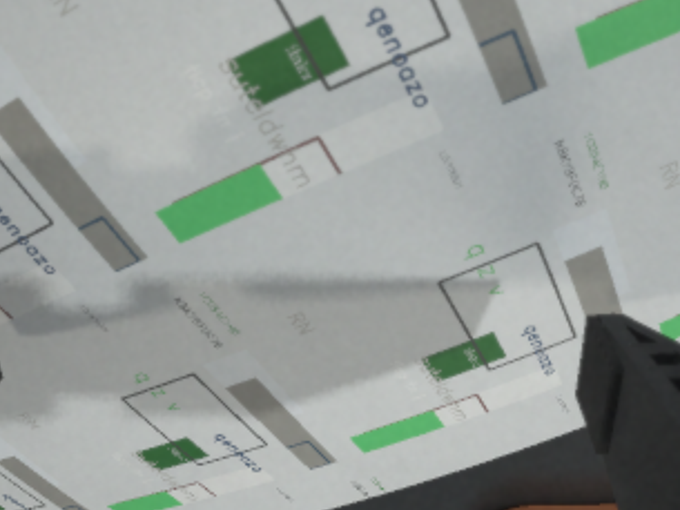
Depth-wise, which is further back, the surface at (583, 72) or the surface at (589, 252)?
Answer:
surface at (589, 252)
Depth-wise, which is further back, the surface at (76, 484) or the surface at (554, 232)?
Answer:
surface at (76, 484)
Depth-wise, which is further back, the surface at (377, 128) or the surface at (212, 321)?
Answer:
surface at (212, 321)
